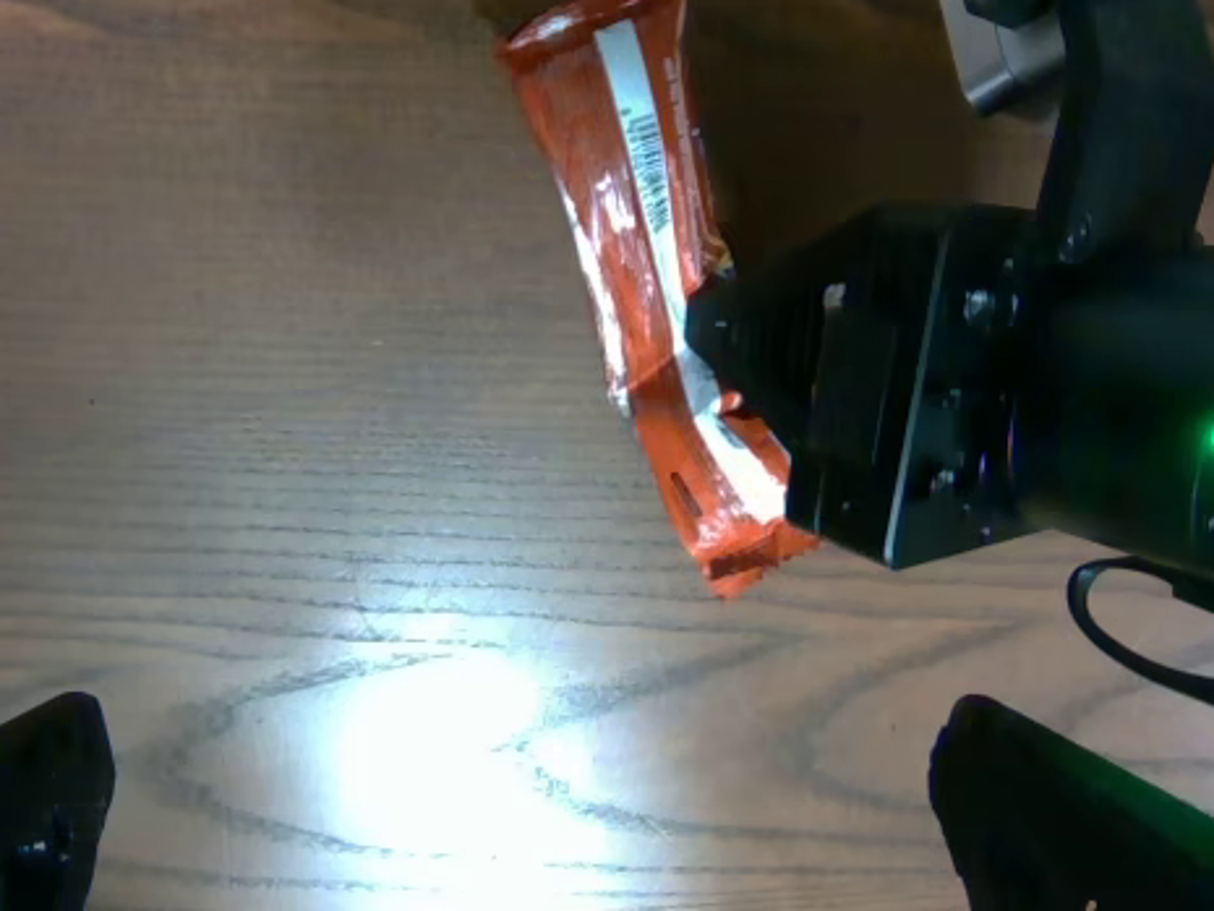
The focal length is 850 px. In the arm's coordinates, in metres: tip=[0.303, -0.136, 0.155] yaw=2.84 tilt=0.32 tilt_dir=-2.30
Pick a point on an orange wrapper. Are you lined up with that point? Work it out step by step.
Orange wrapper: pixel (596, 61)
Going straight down, the gripper lands at: (441, 462)
Error right in the image ≈ 0.039 m
Error up in the image ≈ 0.108 m
Image right, in the arm's axes = (cos(yaw), sin(yaw)) = (cos(2.84), sin(2.84)) = (-0.955, 0.297)
Image up, in the arm's axes = (-sin(yaw), cos(yaw)) = (-0.297, -0.955)
Move = error right × image right + error up × image up = 0.039 × (-0.955, 0.297) + 0.108 × (-0.297, -0.955) = (-0.069, -0.092) m
New position = tip + move = (0.303, -0.136) + (-0.069, -0.092) = (0.234, -0.228) m
Length of the move = √((-0.069)² + (-0.092)²) = 0.115 m
Lined up (within 0.02 m)? 0.115 ≥ 0.02, so no
